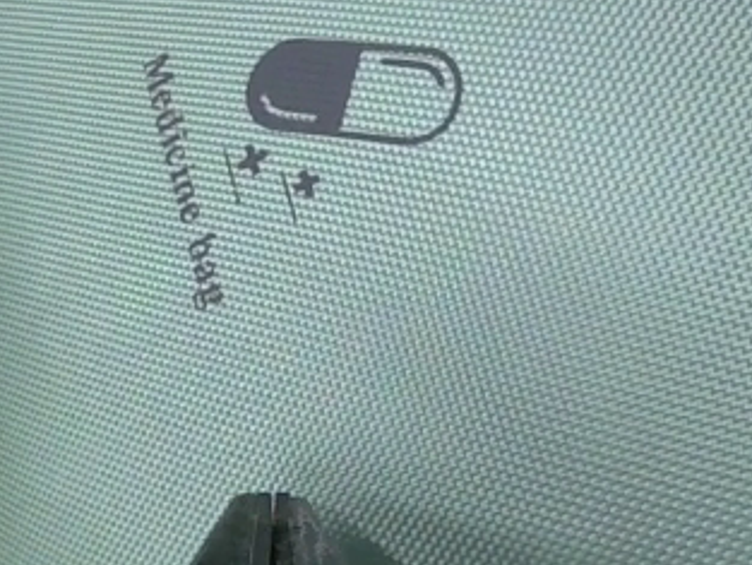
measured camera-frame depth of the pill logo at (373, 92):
6in.
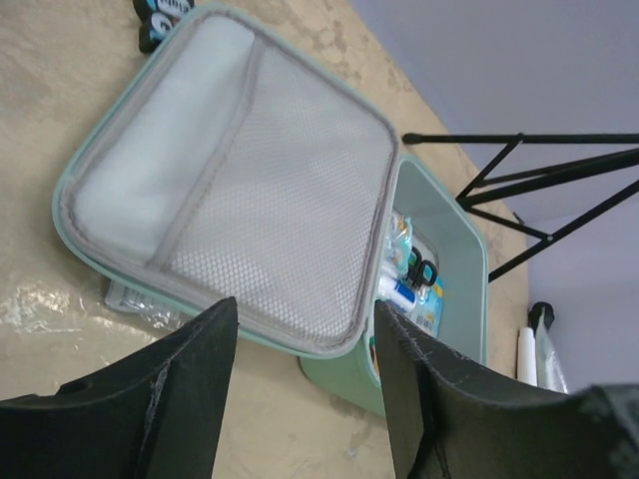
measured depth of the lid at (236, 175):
11in.
